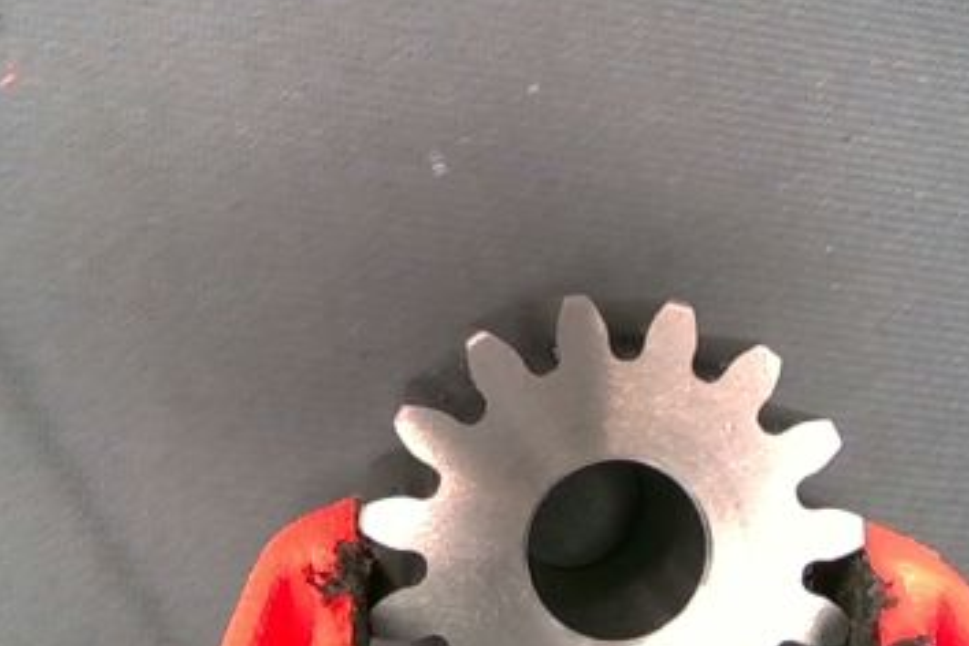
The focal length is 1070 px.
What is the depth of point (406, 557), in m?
0.094
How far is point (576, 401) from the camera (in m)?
0.092
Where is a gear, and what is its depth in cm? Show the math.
Position in the image: (606, 409)
Opposite edges: (375, 616), (794, 498)
Size in the image = √((794 − 375)² + (616 − 498)²) = 435 px
Real size ≈ 3.7 cm
Depth = focal length × real size / size in the image = 1070 × 3.7 / 435 = 9.1 cm
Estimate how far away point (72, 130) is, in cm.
10.8
